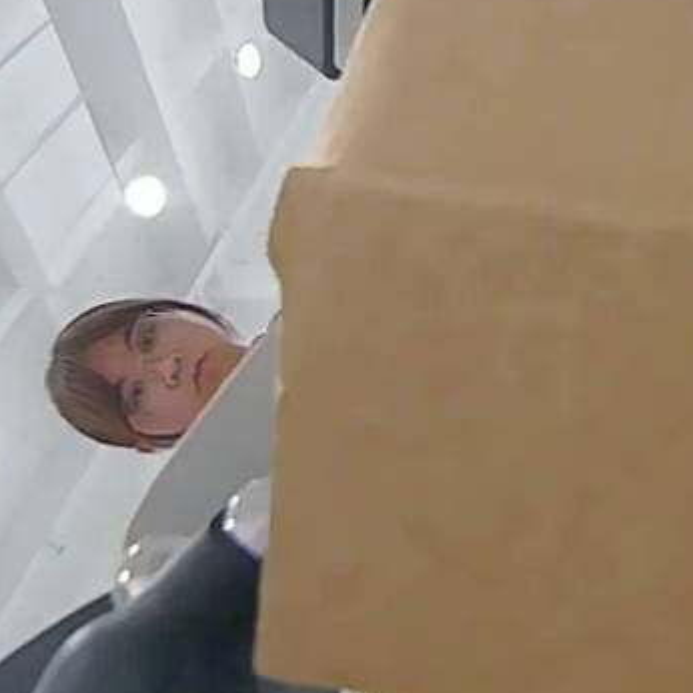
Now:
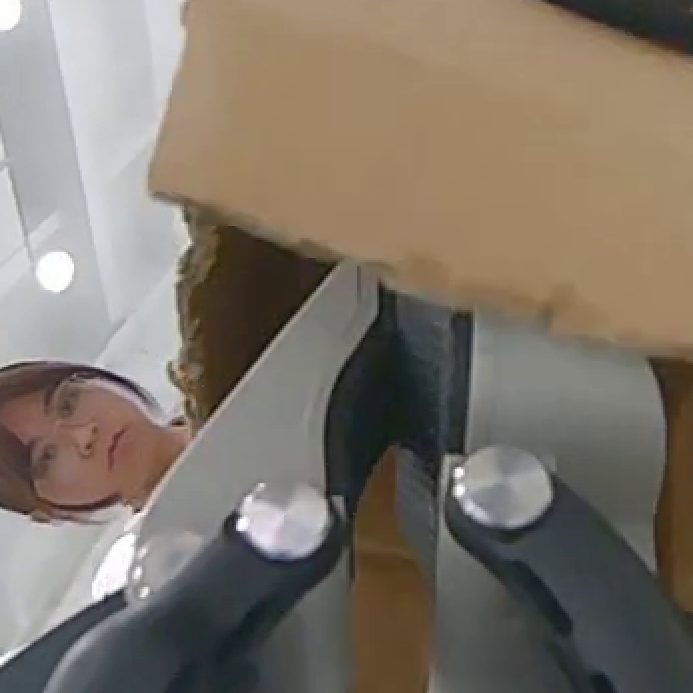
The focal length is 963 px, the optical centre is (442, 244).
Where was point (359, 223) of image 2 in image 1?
moved
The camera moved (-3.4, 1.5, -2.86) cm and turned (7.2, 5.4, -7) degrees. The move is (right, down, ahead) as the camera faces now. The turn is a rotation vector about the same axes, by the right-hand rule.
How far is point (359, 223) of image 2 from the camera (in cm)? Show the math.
Same point in image 1: it moved, so can't triangulate
Estimated depth ≈ 10.6 cm
